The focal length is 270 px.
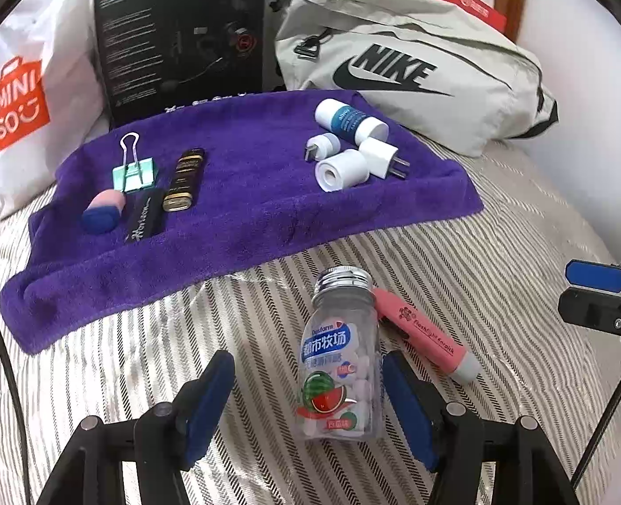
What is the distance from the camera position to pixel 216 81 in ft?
0.952

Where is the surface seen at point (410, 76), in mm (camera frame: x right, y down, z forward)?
(116, -211, 257)

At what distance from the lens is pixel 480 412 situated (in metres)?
0.111

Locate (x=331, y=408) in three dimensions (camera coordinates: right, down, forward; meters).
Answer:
(0.008, 0.055, 0.085)

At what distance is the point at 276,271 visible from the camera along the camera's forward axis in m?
0.163

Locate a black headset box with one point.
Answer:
(183, 44)

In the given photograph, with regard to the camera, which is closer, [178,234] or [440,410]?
[440,410]

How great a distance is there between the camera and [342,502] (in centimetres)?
8.3

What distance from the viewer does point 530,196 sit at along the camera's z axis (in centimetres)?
27.5

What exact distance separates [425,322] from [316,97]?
281 millimetres

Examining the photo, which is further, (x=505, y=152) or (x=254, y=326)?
(x=505, y=152)

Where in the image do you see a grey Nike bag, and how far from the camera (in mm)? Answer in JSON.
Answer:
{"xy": [400, 70], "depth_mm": 257}

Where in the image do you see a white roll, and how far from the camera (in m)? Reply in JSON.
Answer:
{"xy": [343, 169], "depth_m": 0.190}

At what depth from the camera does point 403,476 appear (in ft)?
0.298

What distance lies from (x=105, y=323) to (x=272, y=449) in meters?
0.125

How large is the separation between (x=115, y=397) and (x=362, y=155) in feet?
0.764

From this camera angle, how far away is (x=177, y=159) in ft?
0.761

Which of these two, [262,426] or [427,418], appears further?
[262,426]

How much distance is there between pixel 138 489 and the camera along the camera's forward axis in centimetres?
7.3

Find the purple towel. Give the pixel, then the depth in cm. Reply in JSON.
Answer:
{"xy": [246, 225], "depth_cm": 14.0}

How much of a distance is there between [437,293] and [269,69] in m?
0.383

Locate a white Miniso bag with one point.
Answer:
[16,101]

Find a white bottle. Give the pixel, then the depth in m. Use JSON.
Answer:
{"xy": [350, 119], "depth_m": 0.245}
